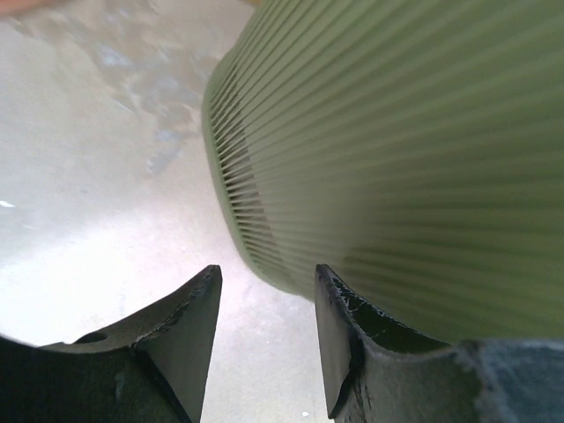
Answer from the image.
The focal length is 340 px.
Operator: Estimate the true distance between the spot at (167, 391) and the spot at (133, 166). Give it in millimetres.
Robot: About 238 millimeters.
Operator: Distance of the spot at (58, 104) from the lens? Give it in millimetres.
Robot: About 262 millimeters.
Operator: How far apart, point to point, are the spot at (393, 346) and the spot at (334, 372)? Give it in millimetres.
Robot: About 32 millimeters.
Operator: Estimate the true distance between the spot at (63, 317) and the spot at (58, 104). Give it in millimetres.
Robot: About 166 millimeters.
